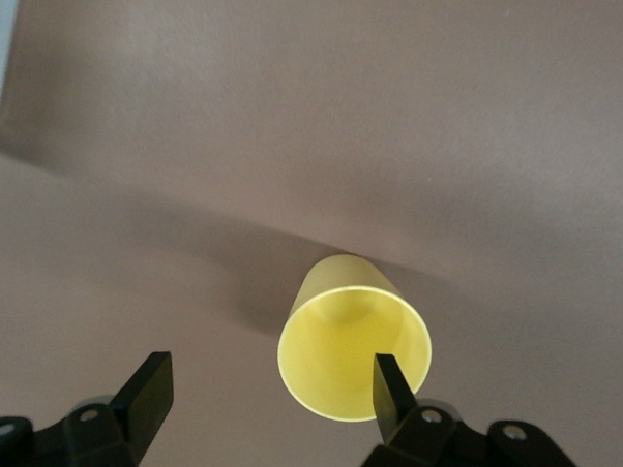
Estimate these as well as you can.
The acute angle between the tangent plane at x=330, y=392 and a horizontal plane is 78°.
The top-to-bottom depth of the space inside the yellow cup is 3.3 inches.
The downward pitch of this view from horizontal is 76°.
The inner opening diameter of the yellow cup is 2.7 inches.
